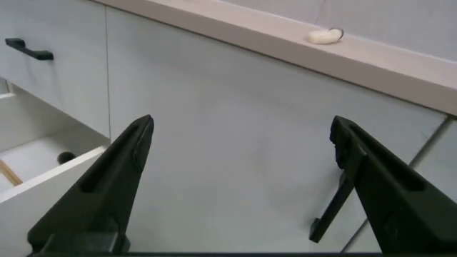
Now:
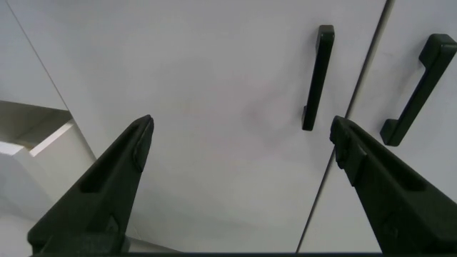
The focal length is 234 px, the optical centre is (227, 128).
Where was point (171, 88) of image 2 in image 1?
[205, 158]
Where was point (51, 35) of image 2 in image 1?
[126, 83]
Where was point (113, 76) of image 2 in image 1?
[160, 130]
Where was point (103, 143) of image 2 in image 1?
hidden
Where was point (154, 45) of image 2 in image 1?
[206, 123]
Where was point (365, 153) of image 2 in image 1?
on the gripper
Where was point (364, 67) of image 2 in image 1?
hidden
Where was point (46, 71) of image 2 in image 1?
[107, 104]
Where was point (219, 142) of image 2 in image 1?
[230, 216]
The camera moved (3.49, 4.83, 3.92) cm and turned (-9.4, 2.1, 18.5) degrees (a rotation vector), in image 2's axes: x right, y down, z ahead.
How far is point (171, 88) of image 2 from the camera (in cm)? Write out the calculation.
Match in image 1: (205, 158)
Lens distortion: small
Without the rotation = (205, 158) rotated by (9.4, -2.1, -18.5) degrees = (201, 127)
Disparity in y = 127 - 88 = 39 px
Pixels from centre = 127 - 128 = -1 px
Depth = (focal length * move down - pixels from centre * move ahead) / disparity = (234 * 4.83 - (-1) * 3.92) / 39 = (1130.22 - (-3.92)) / 39 = 1134.14 / 39 = 29.1 cm
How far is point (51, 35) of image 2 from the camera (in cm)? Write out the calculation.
Match in image 1: (126, 83)
Lens distortion: small
Without the rotation = (126, 83) rotated by (9.4, -2.1, -18.5) degrees = (96, 80)
Disparity in x = 96 - 51 = 45 px
Pixels from centre = 96 - 227 = -131 px
Depth = (focal length * move right - pixels from centre * move ahead) / disparity = (234 * 3.49 - (-131) * 3.92) / 45 = (816.66 - (-513.52)) / 45 = 1330.18 / 45 = 29.6 cm
